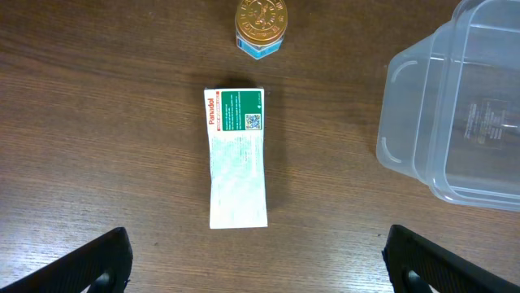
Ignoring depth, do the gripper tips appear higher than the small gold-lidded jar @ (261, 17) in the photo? no
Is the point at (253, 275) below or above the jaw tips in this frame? below
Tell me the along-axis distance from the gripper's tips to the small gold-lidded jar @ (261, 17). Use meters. 0.150
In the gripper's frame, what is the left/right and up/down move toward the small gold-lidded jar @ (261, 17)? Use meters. right 0.001, up 0.073
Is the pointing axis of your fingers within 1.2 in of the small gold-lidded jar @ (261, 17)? no
